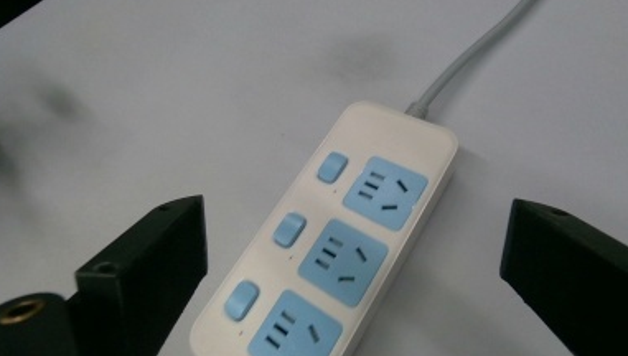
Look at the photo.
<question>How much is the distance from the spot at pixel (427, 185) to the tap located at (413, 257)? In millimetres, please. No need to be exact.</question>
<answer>No tap visible</answer>
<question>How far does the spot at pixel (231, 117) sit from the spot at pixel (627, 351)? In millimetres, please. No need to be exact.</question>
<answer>258 mm</answer>
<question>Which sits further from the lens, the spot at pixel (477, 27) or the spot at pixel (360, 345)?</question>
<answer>The spot at pixel (477, 27)</answer>
